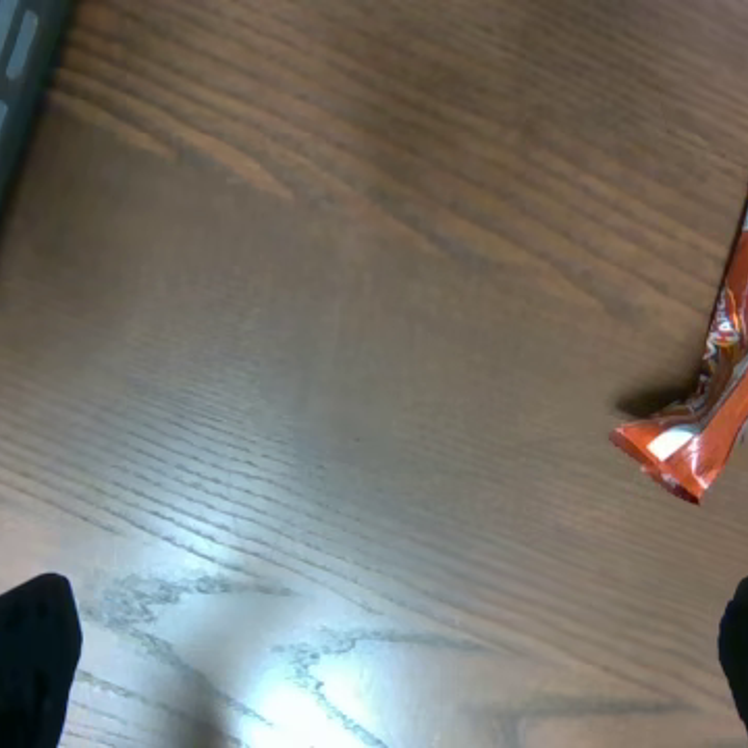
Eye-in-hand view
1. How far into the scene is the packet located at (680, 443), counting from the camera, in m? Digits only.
0.315
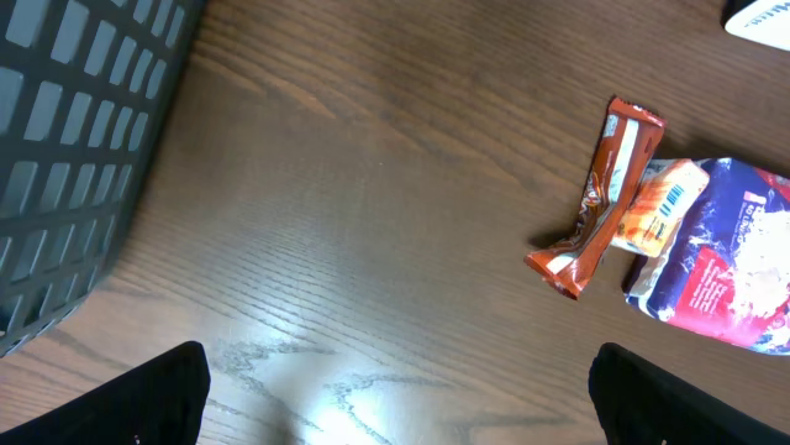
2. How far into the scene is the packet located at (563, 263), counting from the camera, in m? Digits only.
0.316
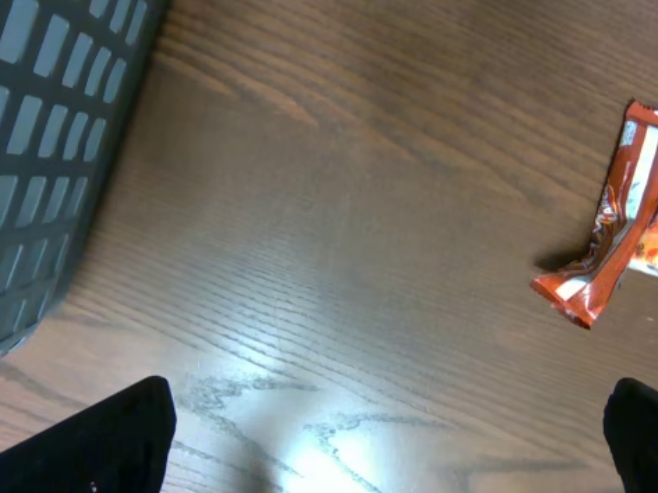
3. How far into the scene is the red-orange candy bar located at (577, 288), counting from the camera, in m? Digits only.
0.312
